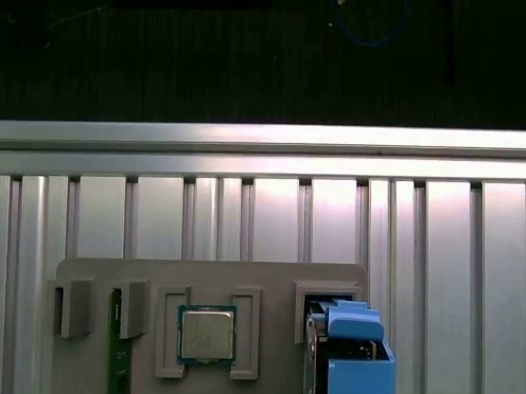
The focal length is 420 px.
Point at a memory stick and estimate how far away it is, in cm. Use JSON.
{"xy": [114, 382], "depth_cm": 25.2}
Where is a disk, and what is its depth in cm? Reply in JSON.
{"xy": [355, 387], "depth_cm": 12.8}
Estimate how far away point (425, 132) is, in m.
0.290
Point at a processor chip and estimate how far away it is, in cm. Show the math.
Pixel: (207, 334)
Edges: (206, 306), (206, 363)
Size in pixels = 363 - 306 = 57 px
True size ≈ 3.6 cm
Depth = focal length × true size / size in pixels = 420 × 3.6 / 57 = 26.5 cm
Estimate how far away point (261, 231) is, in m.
0.284
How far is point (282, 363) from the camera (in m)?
0.274
